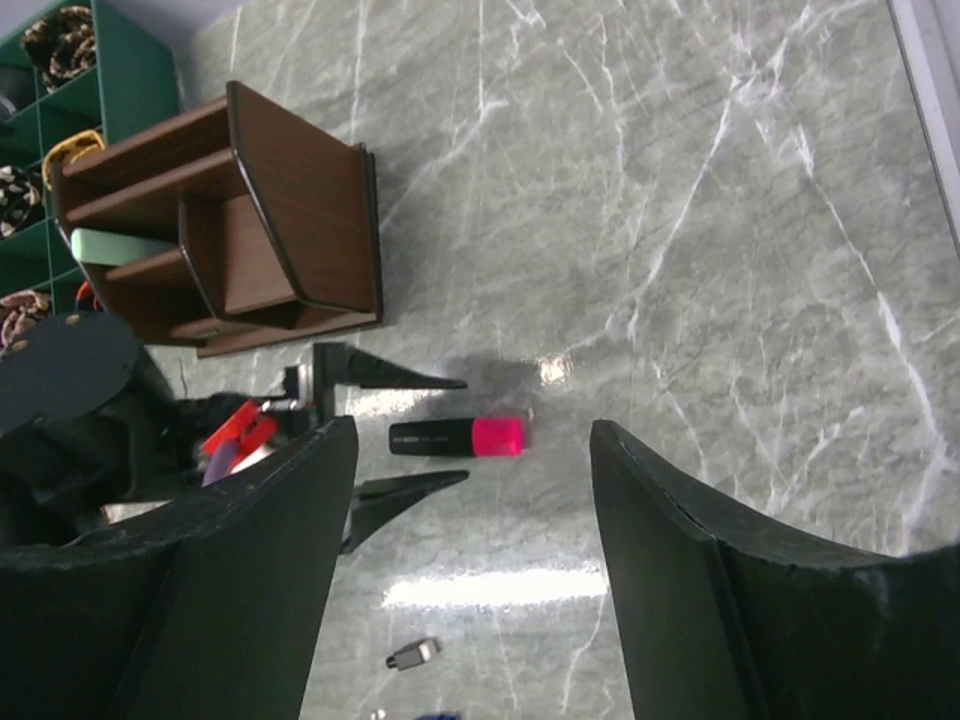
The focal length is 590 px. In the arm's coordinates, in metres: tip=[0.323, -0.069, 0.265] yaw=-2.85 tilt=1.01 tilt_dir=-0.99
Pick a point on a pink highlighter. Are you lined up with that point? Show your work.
Pink highlighter: pixel (468, 435)
Where the gripper would land if it went straight down: (651, 413)
Gap right in the image ~ -0.123 m
Gap up in the image ~ -0.016 m
Image right, in the arm's axes = (cos(yaw), sin(yaw)) = (cos(-2.85), sin(-2.85)) = (-0.958, -0.287)
Image up, in the arm's axes = (-sin(yaw), cos(yaw)) = (0.287, -0.958)
Move = gap right * image right + gap up * image up = -0.123 * (-0.958, -0.287) + (-0.016) * (0.287, -0.958) = (0.113, 0.051) m
Target = tip + move = (0.323, -0.069) + (0.113, 0.051) = (0.436, -0.018) m
Distance to move = sqrt(0.113**2 + 0.051**2) = 0.124 m
Lined up (within 0.02 m)? 0.124 >= 0.02, so no
